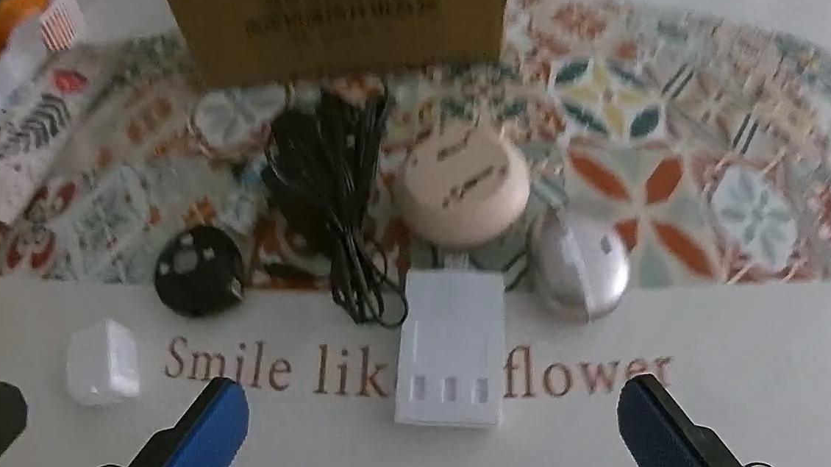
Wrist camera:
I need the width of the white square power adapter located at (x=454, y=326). 48 mm
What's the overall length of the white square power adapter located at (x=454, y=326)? 74 mm
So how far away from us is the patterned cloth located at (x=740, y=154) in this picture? 267 mm
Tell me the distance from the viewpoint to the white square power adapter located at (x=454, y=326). 208 mm
